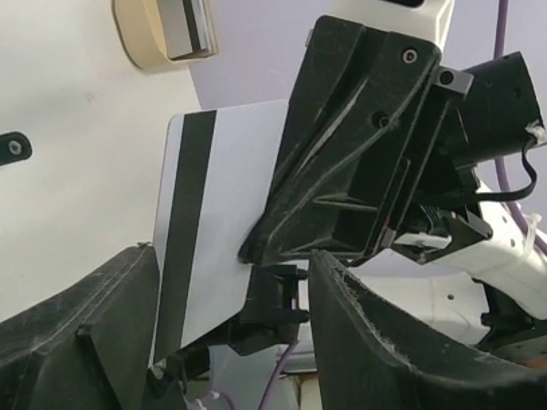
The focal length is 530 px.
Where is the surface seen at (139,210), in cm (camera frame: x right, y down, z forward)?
(-14.5, 0.6, 56.2)

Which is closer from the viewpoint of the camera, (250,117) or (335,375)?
(335,375)

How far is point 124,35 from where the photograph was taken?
0.58m

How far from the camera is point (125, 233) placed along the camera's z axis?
53.1cm

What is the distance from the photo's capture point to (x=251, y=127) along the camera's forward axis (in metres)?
0.16

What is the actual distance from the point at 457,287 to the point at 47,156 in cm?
40.5

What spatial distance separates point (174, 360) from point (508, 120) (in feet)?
1.38

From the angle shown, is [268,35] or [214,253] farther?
[268,35]

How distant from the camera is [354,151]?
211 mm

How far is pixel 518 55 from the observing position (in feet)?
0.96

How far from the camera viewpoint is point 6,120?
39.6 cm

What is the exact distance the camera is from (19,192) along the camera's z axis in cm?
39.7

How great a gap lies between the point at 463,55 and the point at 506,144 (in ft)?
1.60

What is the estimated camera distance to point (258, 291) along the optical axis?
0.54 metres

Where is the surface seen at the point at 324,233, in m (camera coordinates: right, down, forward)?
(0.022, 0.012, 0.236)

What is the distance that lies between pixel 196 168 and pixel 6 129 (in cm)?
31.3

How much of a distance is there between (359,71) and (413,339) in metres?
0.17

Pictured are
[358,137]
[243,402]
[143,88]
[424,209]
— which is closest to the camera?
[358,137]

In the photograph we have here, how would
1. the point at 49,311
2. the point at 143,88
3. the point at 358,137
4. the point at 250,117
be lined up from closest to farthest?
the point at 49,311
the point at 250,117
the point at 358,137
the point at 143,88

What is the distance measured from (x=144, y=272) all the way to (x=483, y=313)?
18.12 inches

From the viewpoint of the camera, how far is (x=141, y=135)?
59.6 centimetres

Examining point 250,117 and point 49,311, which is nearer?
point 49,311

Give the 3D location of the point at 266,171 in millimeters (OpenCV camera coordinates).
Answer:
(-3, -12, 182)
